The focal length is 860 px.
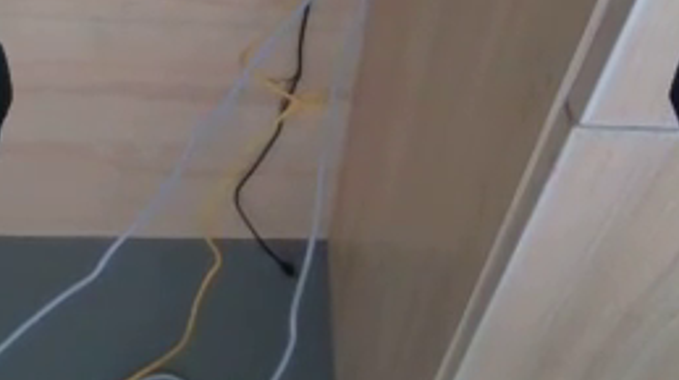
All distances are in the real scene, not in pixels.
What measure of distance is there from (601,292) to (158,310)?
0.722 m

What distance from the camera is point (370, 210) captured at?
0.856 metres

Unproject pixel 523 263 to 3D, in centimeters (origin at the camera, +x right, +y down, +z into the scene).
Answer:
(9.6, 3.9, 47.7)

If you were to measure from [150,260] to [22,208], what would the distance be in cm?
18.4

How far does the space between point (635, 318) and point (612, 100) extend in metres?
0.189

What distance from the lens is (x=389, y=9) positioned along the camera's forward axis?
2.502 feet

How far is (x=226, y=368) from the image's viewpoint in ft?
3.541

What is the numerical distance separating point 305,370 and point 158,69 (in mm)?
420

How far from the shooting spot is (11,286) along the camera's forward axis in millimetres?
1094

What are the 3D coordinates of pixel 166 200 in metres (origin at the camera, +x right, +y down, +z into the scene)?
(-0.233, 0.014, 1.116)

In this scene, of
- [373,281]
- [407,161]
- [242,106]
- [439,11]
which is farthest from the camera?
[242,106]

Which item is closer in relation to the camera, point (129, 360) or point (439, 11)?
point (439, 11)

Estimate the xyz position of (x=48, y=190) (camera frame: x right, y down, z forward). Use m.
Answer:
(-0.383, 0.001, 1.090)

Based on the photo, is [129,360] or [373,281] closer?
[373,281]

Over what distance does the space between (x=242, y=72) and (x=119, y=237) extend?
34.9 centimetres

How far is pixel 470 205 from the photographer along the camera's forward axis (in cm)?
53.6

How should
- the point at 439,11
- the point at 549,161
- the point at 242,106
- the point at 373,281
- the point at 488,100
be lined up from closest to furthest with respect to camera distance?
the point at 549,161
the point at 488,100
the point at 439,11
the point at 373,281
the point at 242,106

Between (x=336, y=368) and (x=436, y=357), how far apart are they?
0.480 metres

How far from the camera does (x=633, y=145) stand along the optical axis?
40.7cm

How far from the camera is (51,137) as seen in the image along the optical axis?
100.8cm

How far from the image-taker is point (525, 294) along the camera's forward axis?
50.2 cm

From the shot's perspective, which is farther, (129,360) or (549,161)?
(129,360)

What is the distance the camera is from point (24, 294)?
1.092m
